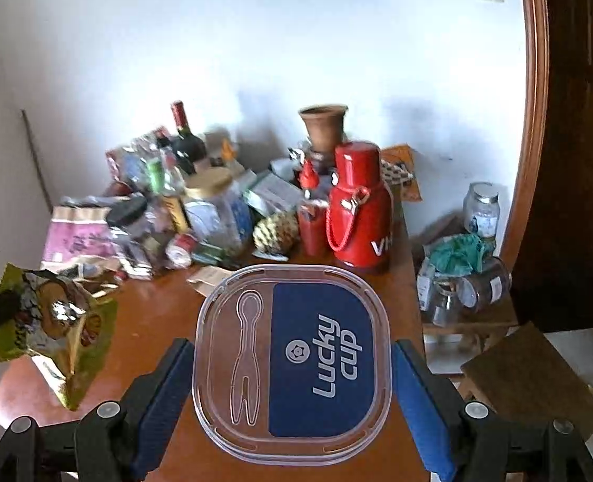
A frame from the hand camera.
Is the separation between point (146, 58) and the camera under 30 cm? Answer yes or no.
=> no
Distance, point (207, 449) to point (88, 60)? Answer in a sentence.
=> Measured point to point, point (207, 449) and point (88, 60) are 96 cm apart.
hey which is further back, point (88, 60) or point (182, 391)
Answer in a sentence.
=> Between point (88, 60) and point (182, 391), the more distant from the lens is point (88, 60).
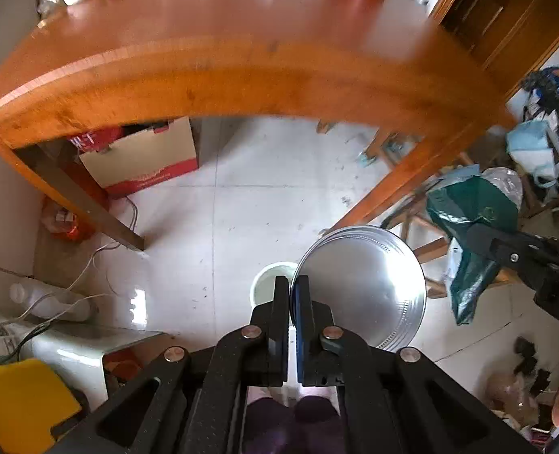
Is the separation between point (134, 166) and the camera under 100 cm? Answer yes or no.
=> yes
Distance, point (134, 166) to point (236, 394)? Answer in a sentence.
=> Measured point to point, point (134, 166) and point (236, 394) are 81 cm apart.
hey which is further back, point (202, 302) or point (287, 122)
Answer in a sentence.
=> Between point (202, 302) and point (287, 122), the more distant from the lens is point (287, 122).
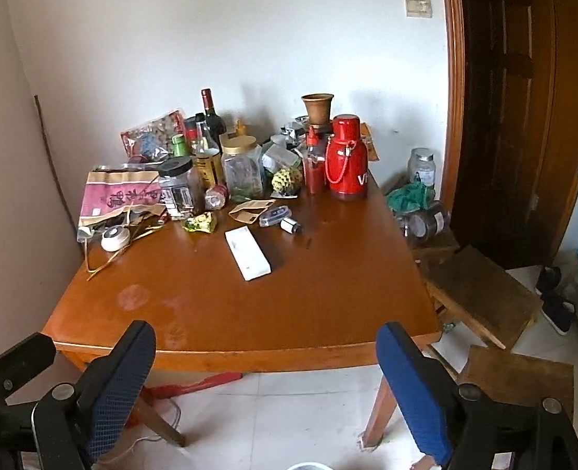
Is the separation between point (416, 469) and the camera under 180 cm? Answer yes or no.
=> yes
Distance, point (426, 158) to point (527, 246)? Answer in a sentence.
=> Measured point to point, point (426, 158) and point (527, 246) are 114 cm apart.
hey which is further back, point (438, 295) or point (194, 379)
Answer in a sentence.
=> Between point (438, 295) and point (194, 379), the more distant from the lens is point (194, 379).
